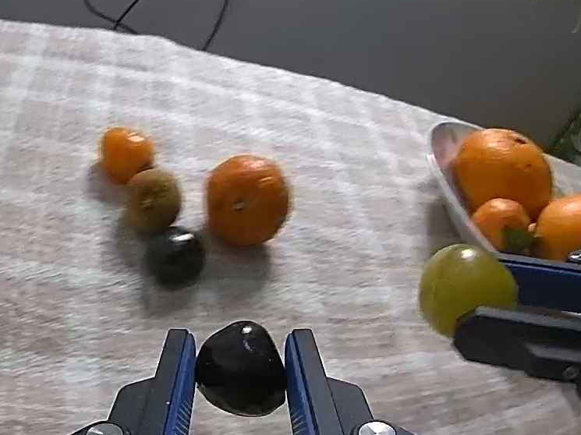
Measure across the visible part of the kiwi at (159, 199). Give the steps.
Real size ≈ 2.5 cm
Edge pixels: (126, 211), (182, 192)
Apparent size = √((182 - 126)² + (211 - 192)²) = 59 px
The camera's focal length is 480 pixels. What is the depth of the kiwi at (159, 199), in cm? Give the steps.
Distance = focal length · real size / apparent size = 480 · 2.5 / 59 = 20.3 cm
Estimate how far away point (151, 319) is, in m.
0.180
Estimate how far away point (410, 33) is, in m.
0.664
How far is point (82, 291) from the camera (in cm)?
17.7
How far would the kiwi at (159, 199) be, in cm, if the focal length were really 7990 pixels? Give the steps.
Distance = focal length · real size / apparent size = 7990 · 2.5 / 59 = 338.6 cm
